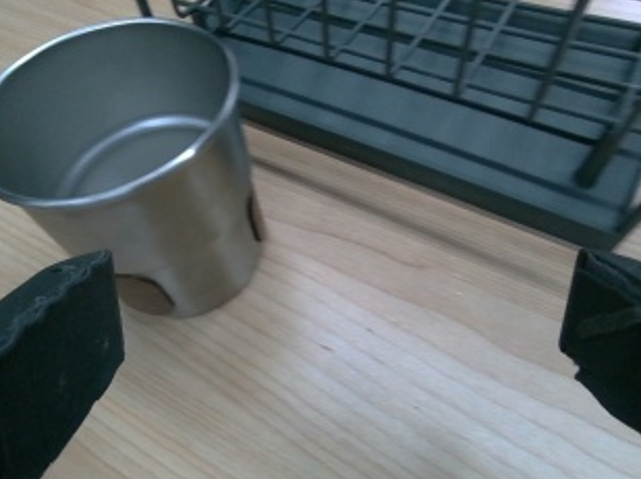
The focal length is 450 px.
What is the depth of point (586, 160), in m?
0.17
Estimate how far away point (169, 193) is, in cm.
11.5
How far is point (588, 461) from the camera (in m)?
0.14
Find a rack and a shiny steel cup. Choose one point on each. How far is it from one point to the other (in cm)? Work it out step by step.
Rack: pixel (540, 106), depth ≈ 17.3 cm
Shiny steel cup: pixel (106, 142), depth ≈ 16.8 cm
Gap in the image plane ≈ 16.6 cm
Depth gap = 17.3 - 16.8 = 0.5 cm
Total distance = √(gap in the image plane² + depth gap²) = √(16.6² + 0.5²) = 16.6 cm
